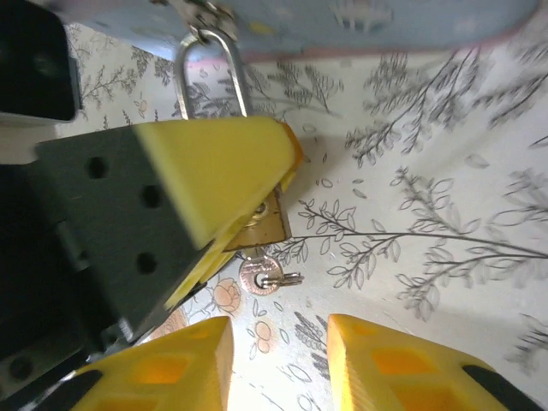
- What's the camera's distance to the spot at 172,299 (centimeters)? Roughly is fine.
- 9cm
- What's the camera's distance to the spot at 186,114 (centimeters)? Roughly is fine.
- 11cm
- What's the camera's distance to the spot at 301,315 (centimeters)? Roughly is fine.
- 13cm
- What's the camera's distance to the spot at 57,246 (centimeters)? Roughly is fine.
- 10cm
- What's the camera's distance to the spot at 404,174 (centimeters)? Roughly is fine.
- 11cm
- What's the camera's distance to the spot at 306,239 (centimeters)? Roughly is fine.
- 13cm
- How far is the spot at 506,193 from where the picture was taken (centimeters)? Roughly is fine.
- 9cm
